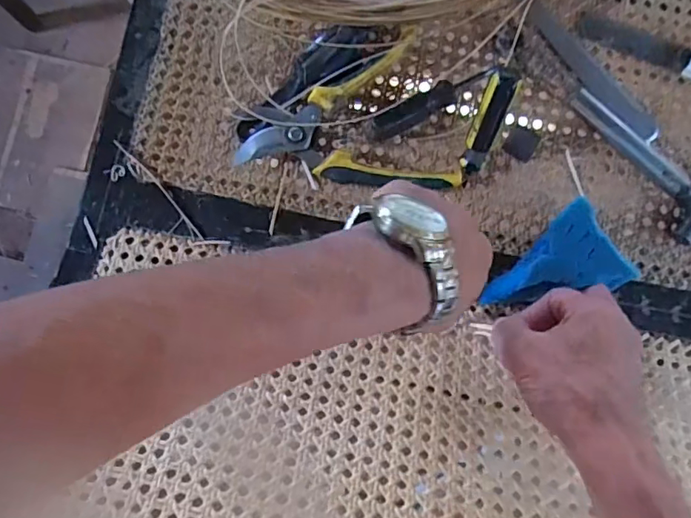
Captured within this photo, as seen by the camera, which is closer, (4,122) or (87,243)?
(87,243)

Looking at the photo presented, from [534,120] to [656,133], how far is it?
0.10 metres

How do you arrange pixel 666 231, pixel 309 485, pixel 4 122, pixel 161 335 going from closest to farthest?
pixel 161 335 < pixel 309 485 < pixel 666 231 < pixel 4 122

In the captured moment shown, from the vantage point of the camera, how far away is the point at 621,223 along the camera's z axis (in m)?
0.44

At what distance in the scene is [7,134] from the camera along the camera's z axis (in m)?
1.30

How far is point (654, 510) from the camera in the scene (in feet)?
0.85

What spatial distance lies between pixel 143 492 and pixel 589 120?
0.44m

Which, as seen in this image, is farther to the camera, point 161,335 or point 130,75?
point 130,75

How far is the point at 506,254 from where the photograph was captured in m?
0.44

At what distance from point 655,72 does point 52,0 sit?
140.5 cm

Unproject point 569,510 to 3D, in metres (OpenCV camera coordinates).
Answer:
(0.150, 0.168, 0.354)

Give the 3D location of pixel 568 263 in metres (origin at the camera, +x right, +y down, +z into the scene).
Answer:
(0.165, 0.004, 0.391)

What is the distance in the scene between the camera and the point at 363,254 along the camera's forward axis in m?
0.26

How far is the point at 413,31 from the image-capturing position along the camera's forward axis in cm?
44.2

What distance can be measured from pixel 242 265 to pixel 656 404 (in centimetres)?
34.6

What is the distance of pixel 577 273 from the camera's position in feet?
1.28

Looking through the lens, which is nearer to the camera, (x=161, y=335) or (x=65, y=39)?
(x=161, y=335)

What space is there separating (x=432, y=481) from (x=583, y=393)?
0.403 ft

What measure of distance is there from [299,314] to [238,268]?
3.3 centimetres

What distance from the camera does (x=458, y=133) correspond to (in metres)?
0.46

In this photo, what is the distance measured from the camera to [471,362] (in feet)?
1.35

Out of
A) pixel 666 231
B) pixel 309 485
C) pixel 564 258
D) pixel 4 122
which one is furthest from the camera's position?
pixel 4 122

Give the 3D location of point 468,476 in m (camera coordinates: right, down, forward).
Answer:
(0.084, 0.149, 0.363)
